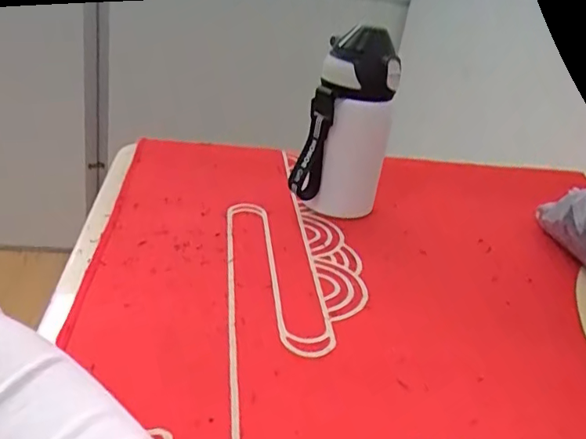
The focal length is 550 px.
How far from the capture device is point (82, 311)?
0.352 m

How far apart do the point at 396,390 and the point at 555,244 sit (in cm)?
30.7

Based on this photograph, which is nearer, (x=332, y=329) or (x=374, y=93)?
(x=332, y=329)

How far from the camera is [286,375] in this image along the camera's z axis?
32.9cm

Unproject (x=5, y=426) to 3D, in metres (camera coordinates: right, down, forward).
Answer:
(-0.102, 0.074, 0.194)

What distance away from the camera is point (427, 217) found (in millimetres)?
547

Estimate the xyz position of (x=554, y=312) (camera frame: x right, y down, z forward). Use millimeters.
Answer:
(208, 74, 434)

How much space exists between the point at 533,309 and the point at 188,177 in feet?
1.157

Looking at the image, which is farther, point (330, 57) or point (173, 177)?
point (173, 177)

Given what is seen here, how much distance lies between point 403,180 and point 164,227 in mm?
274

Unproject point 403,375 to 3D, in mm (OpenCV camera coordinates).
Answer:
(67, 96, 334)

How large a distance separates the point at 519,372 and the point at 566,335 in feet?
0.239

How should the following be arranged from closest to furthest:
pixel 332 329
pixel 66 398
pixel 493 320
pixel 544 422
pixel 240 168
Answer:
pixel 66 398 → pixel 544 422 → pixel 332 329 → pixel 493 320 → pixel 240 168

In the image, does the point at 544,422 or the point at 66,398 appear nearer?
the point at 66,398

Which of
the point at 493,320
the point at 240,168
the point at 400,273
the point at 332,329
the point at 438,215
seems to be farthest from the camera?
the point at 240,168

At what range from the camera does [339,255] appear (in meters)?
0.473

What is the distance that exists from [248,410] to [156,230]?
8.33 inches

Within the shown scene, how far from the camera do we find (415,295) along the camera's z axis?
427mm

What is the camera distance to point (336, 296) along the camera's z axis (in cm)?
40.9

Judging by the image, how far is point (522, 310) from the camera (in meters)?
0.431

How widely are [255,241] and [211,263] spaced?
0.052 metres

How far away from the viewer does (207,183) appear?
58.0cm

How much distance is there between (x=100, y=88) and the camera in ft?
4.683
